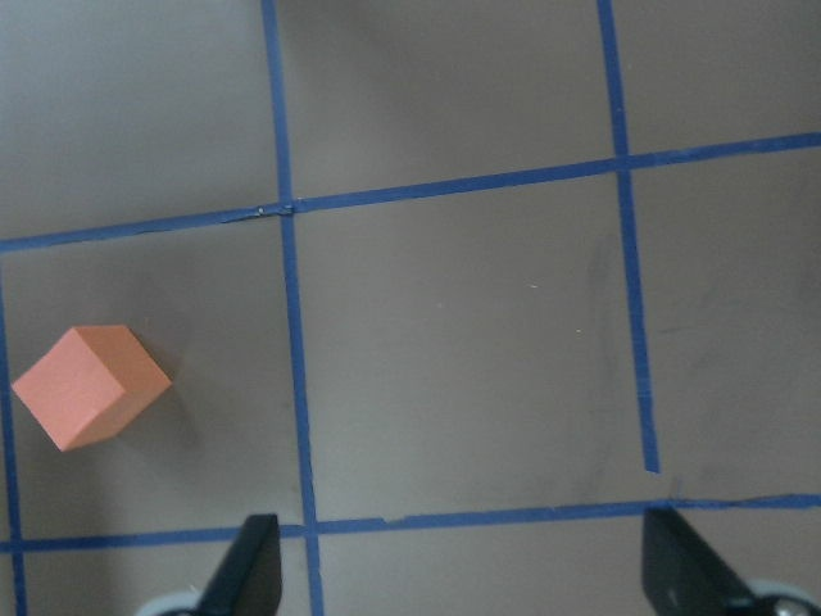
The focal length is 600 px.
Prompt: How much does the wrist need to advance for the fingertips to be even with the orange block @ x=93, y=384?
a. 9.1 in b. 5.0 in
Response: a.

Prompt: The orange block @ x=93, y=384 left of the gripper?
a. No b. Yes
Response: b.

